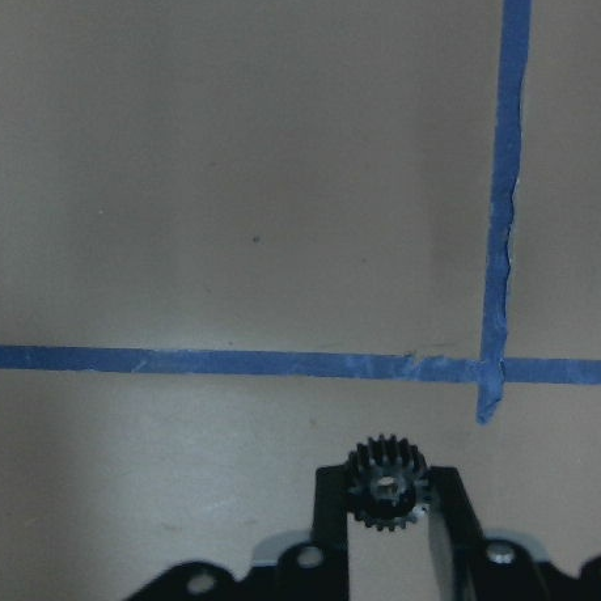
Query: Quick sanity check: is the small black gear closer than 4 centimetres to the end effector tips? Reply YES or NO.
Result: YES.
